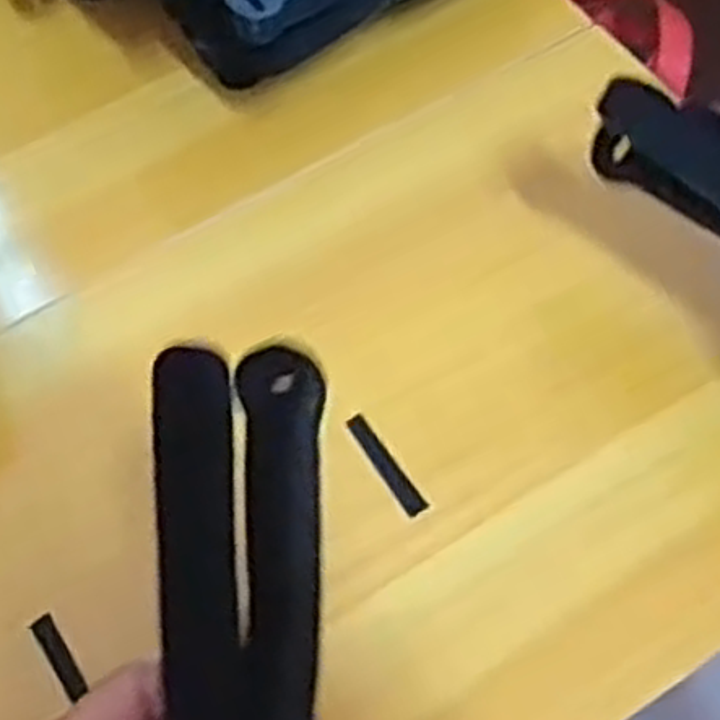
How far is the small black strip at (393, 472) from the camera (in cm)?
49.6
